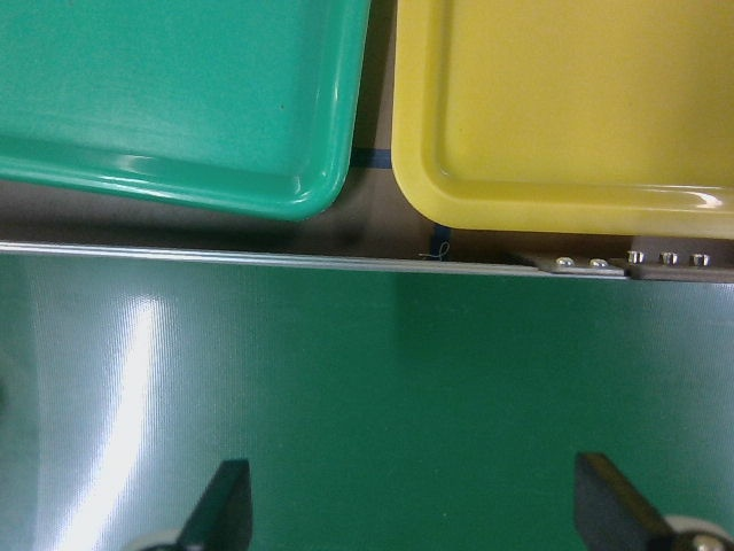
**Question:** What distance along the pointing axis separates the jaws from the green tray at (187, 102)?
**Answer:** 12.7 centimeters

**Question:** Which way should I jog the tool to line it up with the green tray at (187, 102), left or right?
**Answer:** left

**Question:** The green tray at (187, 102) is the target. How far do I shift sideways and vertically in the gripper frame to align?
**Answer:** left: 10.5 centimeters / up: 13.3 centimeters

